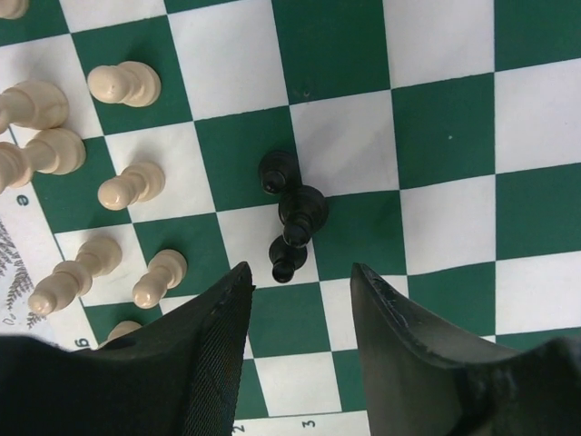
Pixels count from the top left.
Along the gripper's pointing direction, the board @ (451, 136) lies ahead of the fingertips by 3.5 centimeters.
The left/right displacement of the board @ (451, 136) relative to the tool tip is 5.5 centimeters to the right.
